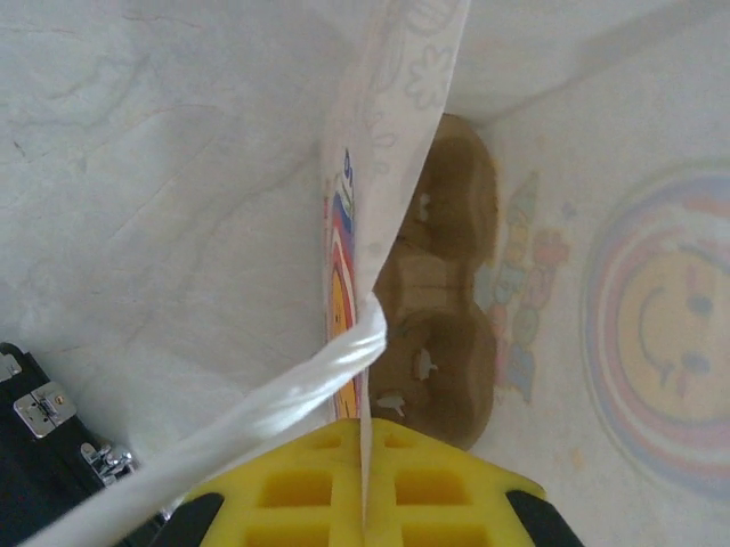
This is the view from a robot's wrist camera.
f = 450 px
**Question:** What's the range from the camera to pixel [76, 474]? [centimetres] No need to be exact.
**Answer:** 27

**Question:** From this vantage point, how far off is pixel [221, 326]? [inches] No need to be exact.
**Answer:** 13

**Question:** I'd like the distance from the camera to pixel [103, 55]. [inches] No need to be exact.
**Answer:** 12

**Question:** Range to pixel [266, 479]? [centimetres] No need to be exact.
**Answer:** 7

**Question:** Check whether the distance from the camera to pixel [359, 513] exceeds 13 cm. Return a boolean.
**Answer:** false

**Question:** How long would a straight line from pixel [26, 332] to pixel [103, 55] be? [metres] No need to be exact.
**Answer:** 0.20

